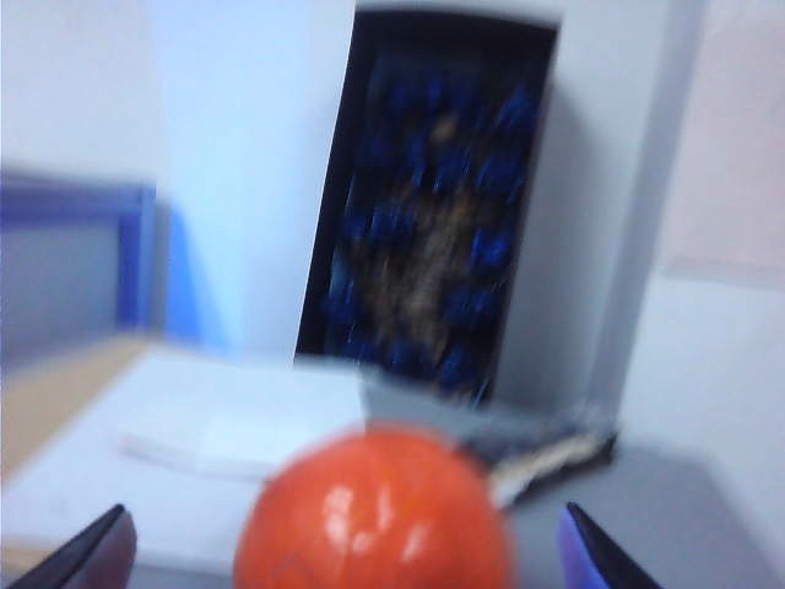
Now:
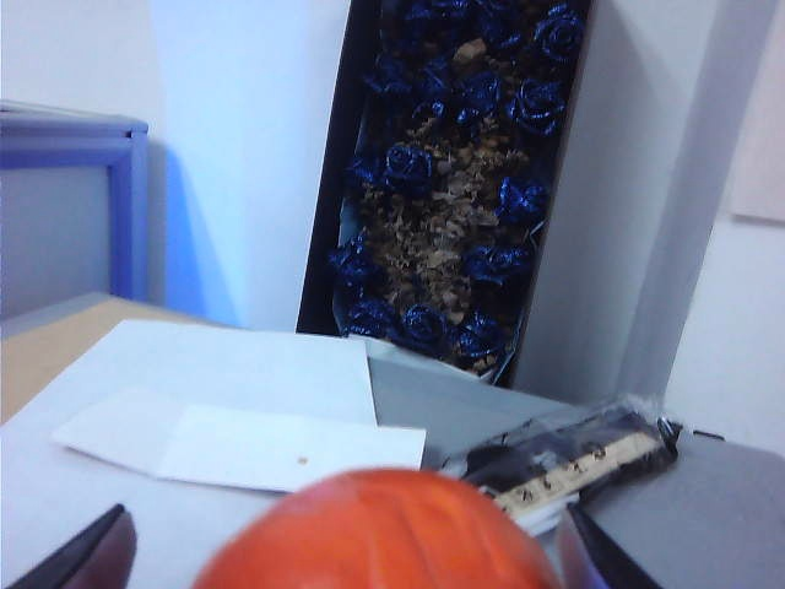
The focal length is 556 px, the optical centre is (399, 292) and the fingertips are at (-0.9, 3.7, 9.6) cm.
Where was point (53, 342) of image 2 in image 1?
[93, 373]
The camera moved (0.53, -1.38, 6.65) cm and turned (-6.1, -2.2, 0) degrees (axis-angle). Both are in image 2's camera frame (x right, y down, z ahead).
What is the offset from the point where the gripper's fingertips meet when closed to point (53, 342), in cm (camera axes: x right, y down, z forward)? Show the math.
Same point in image 1: (93, 373)
Lens distortion: small
Corrected for the turn = (93, 373) rotated by (6.1, 2.2, 0) degrees = (123, 312)
Disparity in x = 123 - 53 = 70 px
Pixels from centre = 123 - 399 = -276 px
Depth = (focal length * move right - pixels from centre * move ahead) / disparity = (556 * 0.53 - (-276) * 6.65) / 70 = (294.68 - (-1835.4)) / 70 = 2130.08 / 70 = 30.4 cm
Right of the camera = (x - centre x) * depth / focal length = (53 - 399) * 30.4 / 556 = -18.9 cm
Down from the camera = (y - centre y) * depth / focal length = (342 - 292) * 30.4 / 556 = 2.7 cm
Offset = (right, down, depth) - fingertips = (-18.9, 2.7, 30.4) - (-0.9, 3.7, 9.6) = (-18.0, -1.0, 20.8) cm
Between the fingers? no
